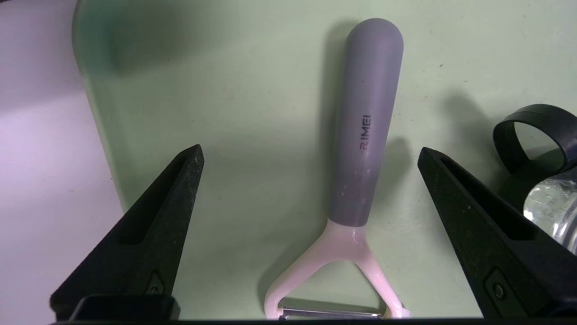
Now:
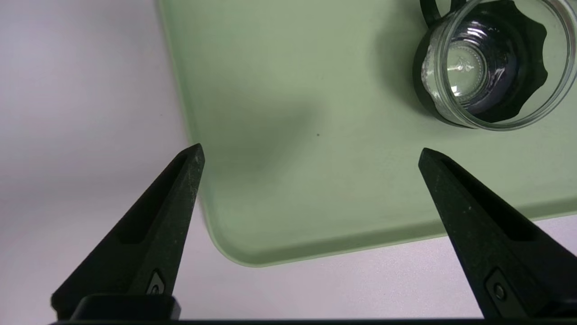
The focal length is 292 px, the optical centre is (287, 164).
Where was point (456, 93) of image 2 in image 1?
hidden
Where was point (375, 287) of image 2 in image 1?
out of view
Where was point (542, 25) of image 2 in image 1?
out of view
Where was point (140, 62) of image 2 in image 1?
[98, 229]
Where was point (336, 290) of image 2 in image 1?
out of view
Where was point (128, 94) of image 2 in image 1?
hidden
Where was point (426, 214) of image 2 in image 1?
out of view
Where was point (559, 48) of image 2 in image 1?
out of view
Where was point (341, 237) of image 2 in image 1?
out of view
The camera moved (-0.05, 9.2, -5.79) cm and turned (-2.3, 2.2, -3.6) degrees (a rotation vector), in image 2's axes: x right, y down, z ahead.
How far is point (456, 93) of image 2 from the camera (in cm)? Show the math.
Same point in image 1: hidden, so can't triangulate
Estimated depth ≈ 20.5 cm
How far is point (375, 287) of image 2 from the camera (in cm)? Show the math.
Same point in image 1: out of view, so can't triangulate
Estimated depth ≈ 23.0 cm
